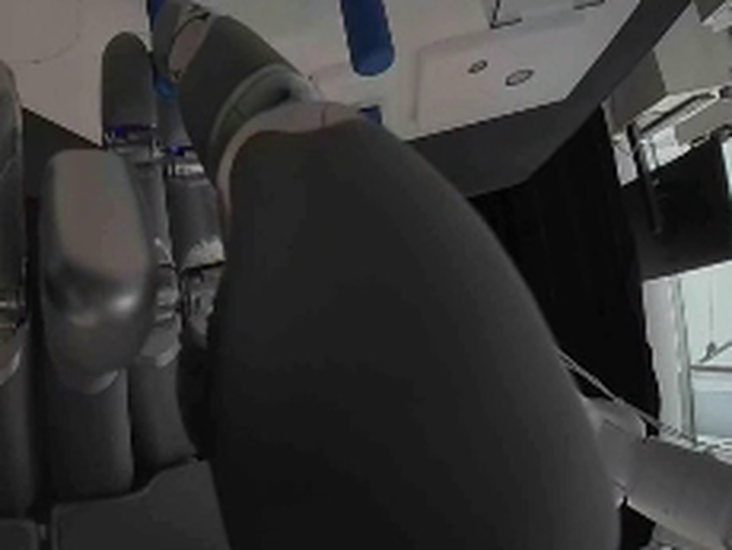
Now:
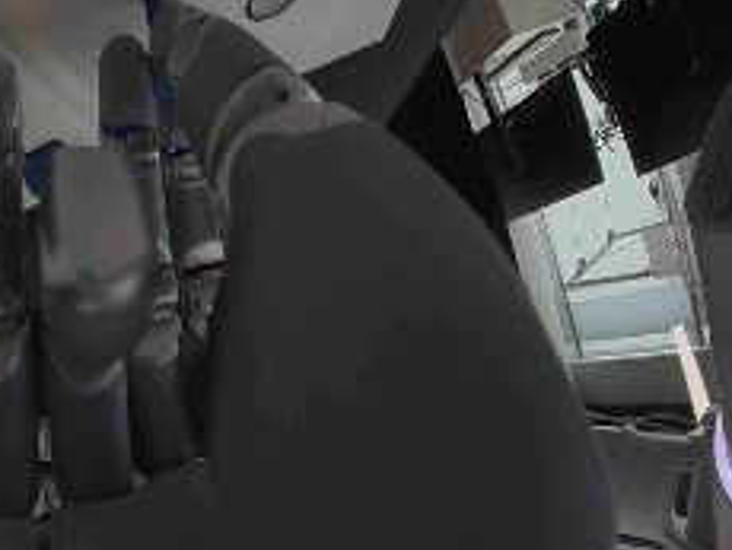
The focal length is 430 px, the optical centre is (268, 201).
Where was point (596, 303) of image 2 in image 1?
[725, 396]
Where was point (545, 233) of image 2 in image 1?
[679, 302]
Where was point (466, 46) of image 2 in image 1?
[624, 104]
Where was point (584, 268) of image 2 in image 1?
[713, 352]
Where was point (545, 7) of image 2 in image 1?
[701, 74]
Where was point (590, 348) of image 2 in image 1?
[705, 439]
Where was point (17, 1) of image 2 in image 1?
[421, 61]
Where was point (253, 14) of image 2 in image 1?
[507, 82]
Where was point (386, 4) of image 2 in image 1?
[572, 82]
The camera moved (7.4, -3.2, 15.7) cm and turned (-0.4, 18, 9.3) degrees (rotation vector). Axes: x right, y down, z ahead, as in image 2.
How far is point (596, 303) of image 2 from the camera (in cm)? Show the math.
Match in image 1: (725, 396)
Lens distortion: too large to triangulate
Estimated depth ≈ 334.8 cm
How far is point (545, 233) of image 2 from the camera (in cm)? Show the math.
Match in image 1: (679, 302)
Lens distortion: too large to triangulate
Estimated depth ≈ 342.4 cm
